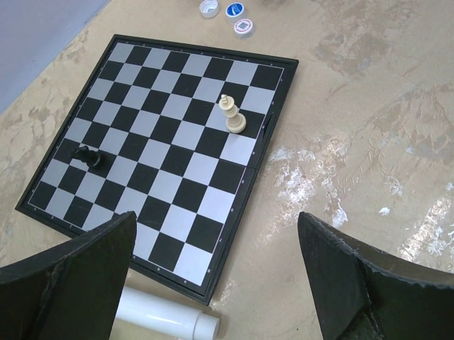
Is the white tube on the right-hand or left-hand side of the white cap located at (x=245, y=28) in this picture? left
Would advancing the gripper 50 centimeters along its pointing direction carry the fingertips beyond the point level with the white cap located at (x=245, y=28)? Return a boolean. true
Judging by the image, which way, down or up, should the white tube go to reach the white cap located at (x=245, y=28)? up
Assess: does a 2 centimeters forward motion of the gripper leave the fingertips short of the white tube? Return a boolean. false
